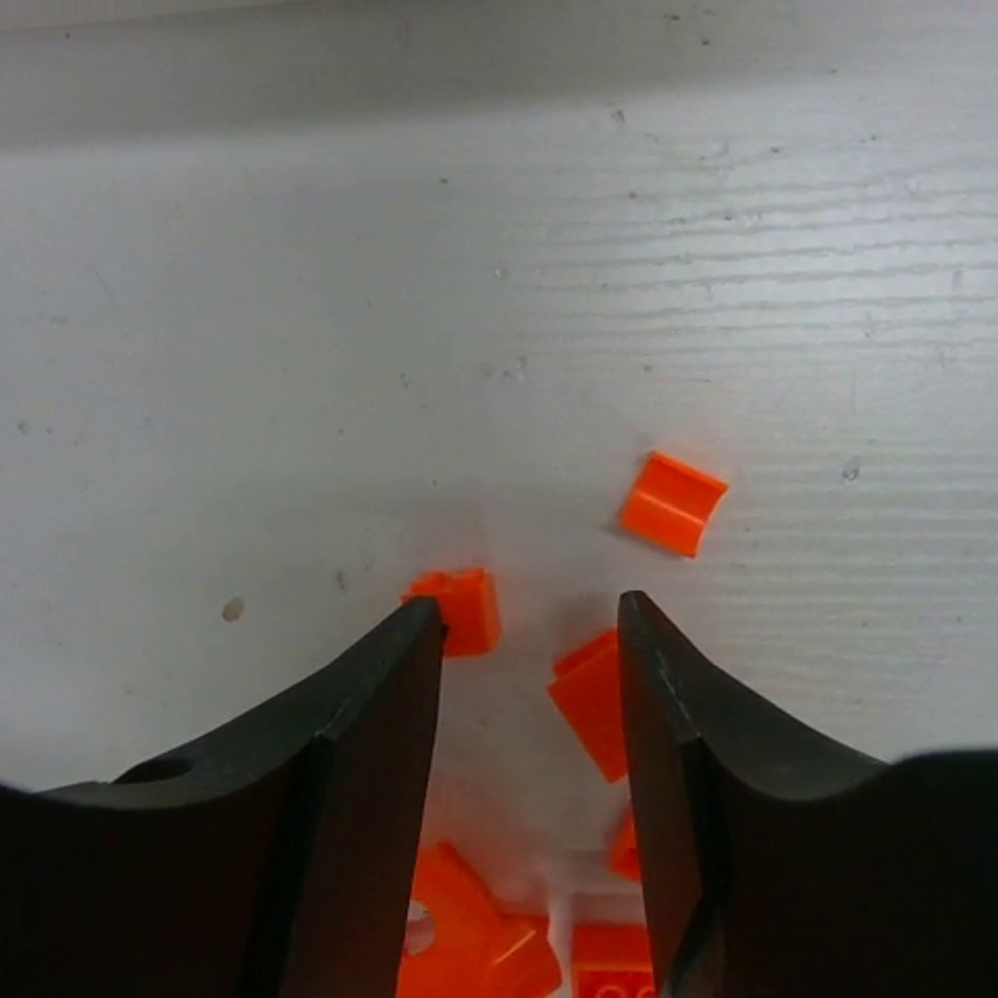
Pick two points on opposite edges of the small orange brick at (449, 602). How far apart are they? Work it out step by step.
Real size: about 1.7 cm
Opposite edges: (447, 573), (455, 655)
Size in pixels = sqrt((455 - 447)^2 + (655 - 573)^2) = 82 px
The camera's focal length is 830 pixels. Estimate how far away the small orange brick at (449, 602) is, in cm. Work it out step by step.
Depth = focal length * real size / size in pixels = 830 * 1.7 / 82 = 17.2 cm
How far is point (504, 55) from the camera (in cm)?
15.8
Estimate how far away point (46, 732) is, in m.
0.178
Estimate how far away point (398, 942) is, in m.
0.106
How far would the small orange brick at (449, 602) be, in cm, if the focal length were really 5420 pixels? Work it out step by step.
Depth = focal length * real size / size in pixels = 5420 * 1.7 / 82 = 112.4 cm
